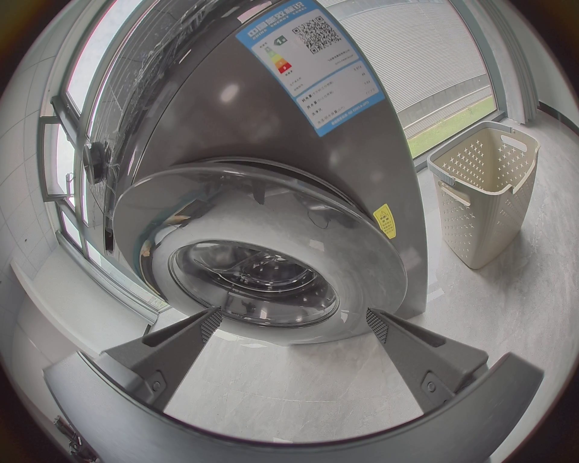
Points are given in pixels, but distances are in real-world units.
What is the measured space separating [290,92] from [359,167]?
0.085 metres

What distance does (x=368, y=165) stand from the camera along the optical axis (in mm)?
128

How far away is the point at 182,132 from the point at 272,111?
84mm

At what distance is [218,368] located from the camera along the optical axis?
726 mm

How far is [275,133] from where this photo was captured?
11.6 centimetres

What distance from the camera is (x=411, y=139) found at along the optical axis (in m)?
0.718

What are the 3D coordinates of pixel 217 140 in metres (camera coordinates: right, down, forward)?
(-0.063, -0.080, 0.119)

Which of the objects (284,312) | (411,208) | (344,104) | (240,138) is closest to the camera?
(344,104)

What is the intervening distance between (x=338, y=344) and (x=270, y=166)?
0.639 m

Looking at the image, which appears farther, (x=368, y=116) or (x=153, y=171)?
(x=153, y=171)

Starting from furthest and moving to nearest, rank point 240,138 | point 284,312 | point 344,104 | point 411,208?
point 284,312, point 411,208, point 240,138, point 344,104

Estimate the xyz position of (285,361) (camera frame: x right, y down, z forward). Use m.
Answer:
(-0.017, 0.573, 0.563)

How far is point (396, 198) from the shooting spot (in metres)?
0.145

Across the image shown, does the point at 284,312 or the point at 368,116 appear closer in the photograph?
the point at 368,116

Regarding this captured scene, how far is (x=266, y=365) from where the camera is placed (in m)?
0.594

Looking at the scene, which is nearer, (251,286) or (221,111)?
(221,111)

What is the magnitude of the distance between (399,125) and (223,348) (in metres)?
1.257

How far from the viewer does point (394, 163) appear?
123 mm

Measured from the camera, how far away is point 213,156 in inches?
5.08

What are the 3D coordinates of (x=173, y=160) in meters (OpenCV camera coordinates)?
(-0.118, -0.072, 0.128)

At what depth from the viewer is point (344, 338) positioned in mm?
483

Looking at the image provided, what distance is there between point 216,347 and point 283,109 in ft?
4.252

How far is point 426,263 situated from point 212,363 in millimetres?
1258
